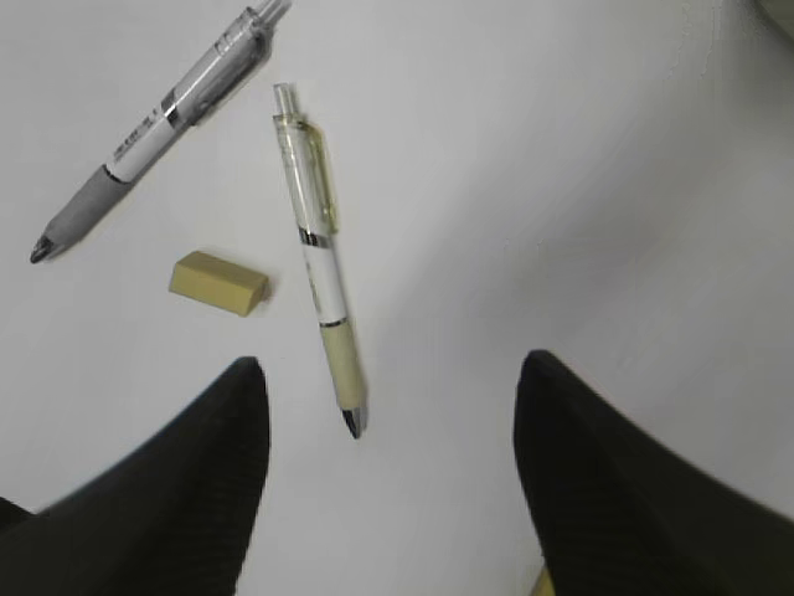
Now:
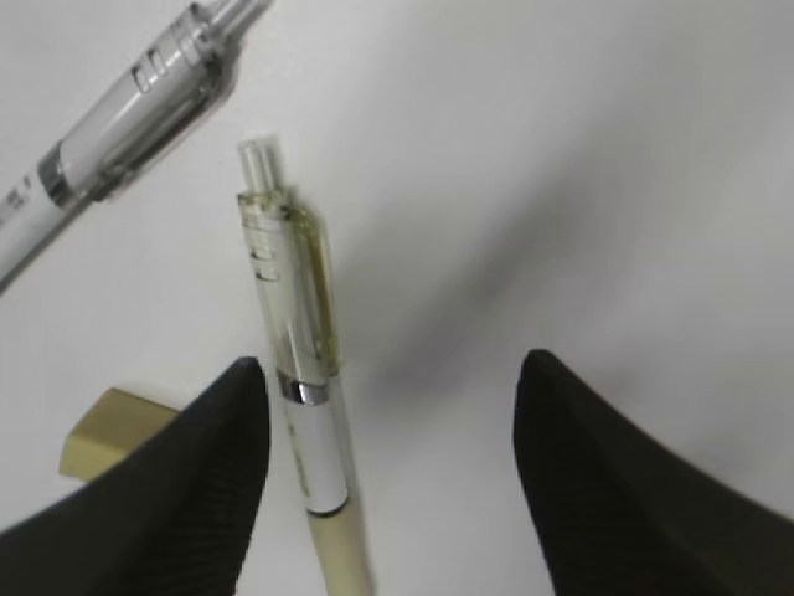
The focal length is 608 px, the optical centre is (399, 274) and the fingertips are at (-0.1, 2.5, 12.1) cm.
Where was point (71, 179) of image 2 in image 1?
[180, 109]
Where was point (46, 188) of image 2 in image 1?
[165, 115]
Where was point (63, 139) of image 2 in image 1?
[176, 86]
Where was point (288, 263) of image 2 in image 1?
[303, 156]
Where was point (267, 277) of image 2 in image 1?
[291, 164]
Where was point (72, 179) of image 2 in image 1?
[180, 110]
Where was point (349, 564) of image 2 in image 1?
[346, 362]
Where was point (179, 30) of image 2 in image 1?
[241, 21]
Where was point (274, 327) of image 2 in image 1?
[296, 196]
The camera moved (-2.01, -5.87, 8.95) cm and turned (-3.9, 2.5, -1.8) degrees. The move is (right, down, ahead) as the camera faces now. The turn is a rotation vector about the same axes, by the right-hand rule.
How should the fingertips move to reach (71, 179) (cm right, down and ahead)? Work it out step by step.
Match in image 1: (180, 109)
Lens distortion: small
Corrected for the turn = (180, 109) rotated by (3.9, -2.5, 1.8) degrees = (151, 53)
Shift in y = 53 - 179 = -126 px
Pixels from centre = 53 - 274 = -221 px
Depth = (focal length * move down - pixels from centre * move ahead) / shift = (608 * (-5.87) - (-221) * 8.95) / (-126) = (-3568.96 - (-1977.95)) / (-126) = -1591.01 / (-126) = 12.6 cm
Right of the camera = (x - centre x) * depth / focal length = (71 - 399) * 12.6 / 608 = -6.8 cm
Down from the camera = (y - centre y) * depth / focal length = (179 - 274) * 12.6 / 608 = -2.0 cm
Offset = (right, down, depth) - fingertips = (-6.8, -2.0, 12.6) - (-0.1, 2.5, 12.1) = (-6.7, -4.5, 0.5) cm
Between the fingers? no
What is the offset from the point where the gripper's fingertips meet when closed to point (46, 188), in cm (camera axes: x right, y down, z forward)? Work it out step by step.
Match in image 1: (165, 115)
Lens distortion: small
Corrected for the turn = (165, 115) rotated by (3.9, -2.5, 1.8) degrees = (135, 59)
Shift in y = 59 - 188 = -129 px
Pixels from centre = 59 - 274 = -215 px
Depth = (focal length * move down - pixels from centre * move ahead) / shift = (608 * (-5.87) - (-215) * 8.95) / (-129) = (-3568.96 - (-1924.25)) / (-129) = -1644.71 / (-129) = 12.7 cm
Right of the camera = (x - centre x) * depth / focal length = (46 - 399) * 12.7 / 608 = -7.4 cm
Down from the camera = (y - centre y) * depth / focal length = (188 - 274) * 12.7 / 608 = -1.8 cm
Offset = (right, down, depth) - fingertips = (-7.4, -1.8, 12.7) - (-0.1, 2.5, 12.1) = (-7.3, -4.3, 0.6) cm
Between the fingers? no
